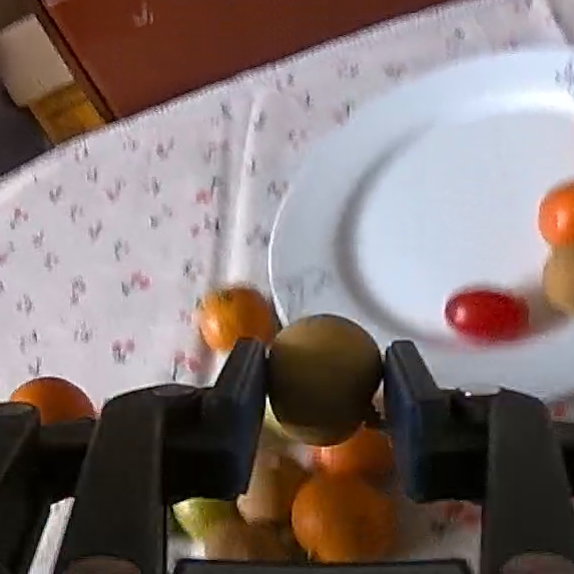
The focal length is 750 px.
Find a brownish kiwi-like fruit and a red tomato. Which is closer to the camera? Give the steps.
Brownish kiwi-like fruit: pixel (321, 360), depth ≈ 13.6 cm
Red tomato: pixel (482, 315), depth ≈ 26.1 cm
Depths: 13.6 < 26.1
Closer to the camera: brownish kiwi-like fruit
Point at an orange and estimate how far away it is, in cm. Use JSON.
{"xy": [343, 518], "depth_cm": 21.6}
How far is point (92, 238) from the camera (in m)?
0.431
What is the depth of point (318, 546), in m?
0.216
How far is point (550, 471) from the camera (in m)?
0.075
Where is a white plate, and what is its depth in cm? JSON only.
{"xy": [410, 206], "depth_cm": 33.9}
